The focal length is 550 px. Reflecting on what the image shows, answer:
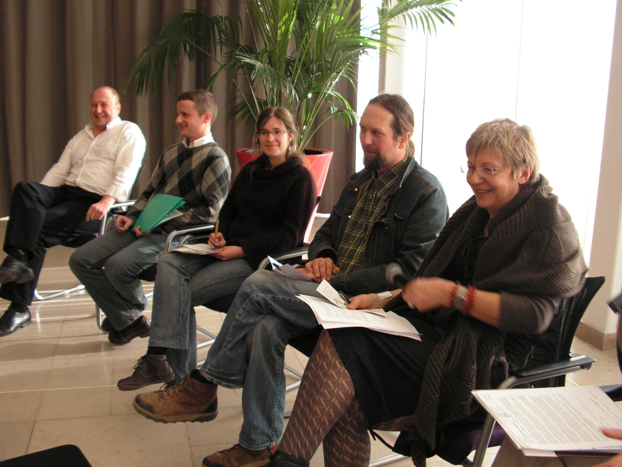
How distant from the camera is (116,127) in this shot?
335 cm

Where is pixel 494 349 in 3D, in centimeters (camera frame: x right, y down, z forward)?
(45, 28, 134)

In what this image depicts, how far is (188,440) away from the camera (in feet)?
6.43

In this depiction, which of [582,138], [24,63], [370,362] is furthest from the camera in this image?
[24,63]

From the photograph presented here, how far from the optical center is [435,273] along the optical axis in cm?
156

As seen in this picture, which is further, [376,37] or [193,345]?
[376,37]

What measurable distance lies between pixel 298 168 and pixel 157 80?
2.49m

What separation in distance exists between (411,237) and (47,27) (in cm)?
429

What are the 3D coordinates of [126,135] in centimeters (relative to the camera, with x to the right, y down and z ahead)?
(-110, -59, 328)

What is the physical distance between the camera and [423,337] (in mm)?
1492

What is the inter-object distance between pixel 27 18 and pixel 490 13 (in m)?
3.73

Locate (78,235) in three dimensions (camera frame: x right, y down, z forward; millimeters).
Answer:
(-1294, 9, 3049)

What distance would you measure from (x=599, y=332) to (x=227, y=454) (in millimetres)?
2036

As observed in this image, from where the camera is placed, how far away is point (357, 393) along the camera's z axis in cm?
140

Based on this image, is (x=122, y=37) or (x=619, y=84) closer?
(x=619, y=84)

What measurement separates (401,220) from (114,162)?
208 centimetres

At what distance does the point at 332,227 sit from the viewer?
2148 millimetres

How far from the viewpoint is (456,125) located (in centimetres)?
370

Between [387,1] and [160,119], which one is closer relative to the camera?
[387,1]

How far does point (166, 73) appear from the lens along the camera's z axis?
196 inches

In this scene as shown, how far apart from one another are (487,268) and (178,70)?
4.26 metres

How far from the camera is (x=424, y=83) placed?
4.16 m

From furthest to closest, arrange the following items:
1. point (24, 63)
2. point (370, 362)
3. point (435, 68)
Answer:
point (24, 63), point (435, 68), point (370, 362)
